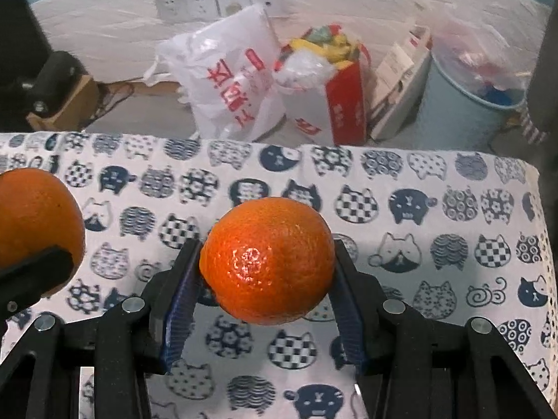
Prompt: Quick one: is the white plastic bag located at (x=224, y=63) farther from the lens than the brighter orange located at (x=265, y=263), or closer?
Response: Farther.

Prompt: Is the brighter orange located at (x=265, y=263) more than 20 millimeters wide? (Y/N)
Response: Y.

